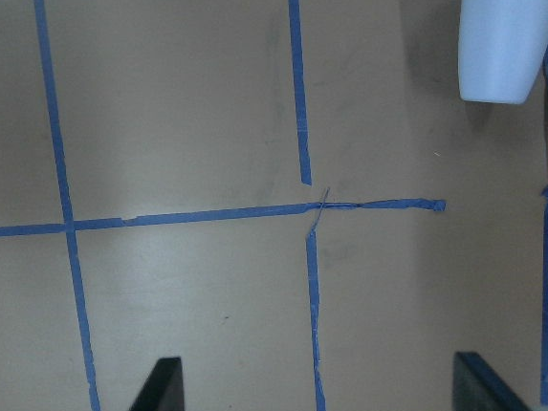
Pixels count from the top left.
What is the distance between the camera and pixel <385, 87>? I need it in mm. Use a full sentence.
Pixel <385, 87> appears at a camera distance of 427 mm.

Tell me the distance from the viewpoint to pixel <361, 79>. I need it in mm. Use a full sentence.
Pixel <361, 79> appears at a camera distance of 427 mm.

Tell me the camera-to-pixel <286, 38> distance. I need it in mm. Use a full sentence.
The depth of pixel <286, 38> is 425 mm.

